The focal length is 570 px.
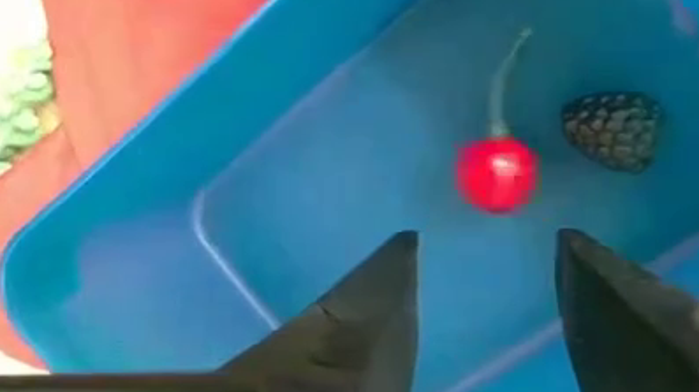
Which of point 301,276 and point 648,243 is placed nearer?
point 648,243

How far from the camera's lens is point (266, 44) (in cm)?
12.9

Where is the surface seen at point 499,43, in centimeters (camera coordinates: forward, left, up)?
(16.1, -4.4, 4.5)

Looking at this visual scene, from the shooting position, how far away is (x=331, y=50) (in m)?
0.161

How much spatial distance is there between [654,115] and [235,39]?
0.113m

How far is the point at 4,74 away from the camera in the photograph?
0.228 m

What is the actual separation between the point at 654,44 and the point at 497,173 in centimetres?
5.7

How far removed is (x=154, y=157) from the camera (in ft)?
0.484

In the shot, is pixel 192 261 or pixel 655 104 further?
pixel 192 261

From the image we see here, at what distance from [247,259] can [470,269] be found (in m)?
0.079

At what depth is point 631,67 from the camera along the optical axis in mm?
150

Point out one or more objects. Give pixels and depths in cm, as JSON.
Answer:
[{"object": "dark berry", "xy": [610, 129], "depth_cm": 15.1}, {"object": "cherry", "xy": [495, 169], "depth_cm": 15.7}]

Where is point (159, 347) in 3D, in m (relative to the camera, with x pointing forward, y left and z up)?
(0.177, 0.053, -0.043)

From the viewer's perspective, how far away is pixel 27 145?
22.4cm

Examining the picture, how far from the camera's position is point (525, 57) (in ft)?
0.524

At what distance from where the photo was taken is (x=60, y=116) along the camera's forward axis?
219 millimetres

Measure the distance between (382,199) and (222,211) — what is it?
0.190 feet

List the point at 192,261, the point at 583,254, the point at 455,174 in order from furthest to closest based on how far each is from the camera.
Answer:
the point at 192,261, the point at 455,174, the point at 583,254
